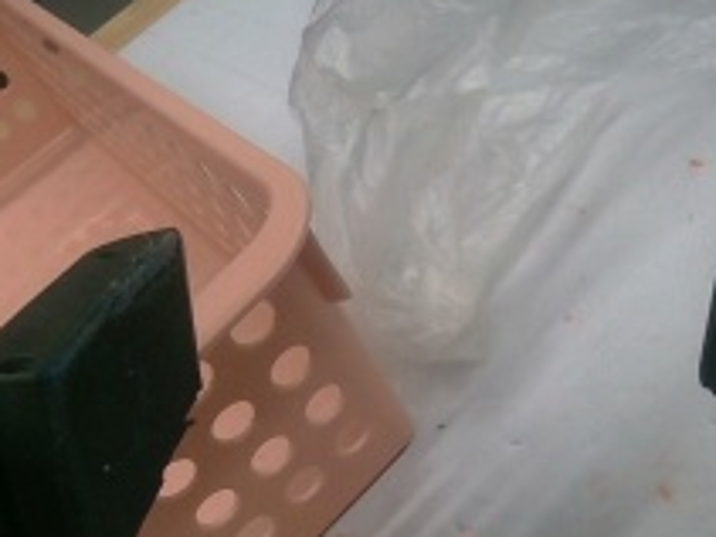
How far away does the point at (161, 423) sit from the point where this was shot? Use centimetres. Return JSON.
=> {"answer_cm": 9.4}
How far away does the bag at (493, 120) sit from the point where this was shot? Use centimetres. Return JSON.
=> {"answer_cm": 25.4}
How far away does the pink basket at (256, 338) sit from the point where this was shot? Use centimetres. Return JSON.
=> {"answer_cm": 13.4}
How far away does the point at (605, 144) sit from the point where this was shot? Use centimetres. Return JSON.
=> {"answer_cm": 22.5}
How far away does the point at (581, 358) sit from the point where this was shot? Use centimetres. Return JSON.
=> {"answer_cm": 18.1}
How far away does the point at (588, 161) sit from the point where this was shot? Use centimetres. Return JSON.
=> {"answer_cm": 22.4}
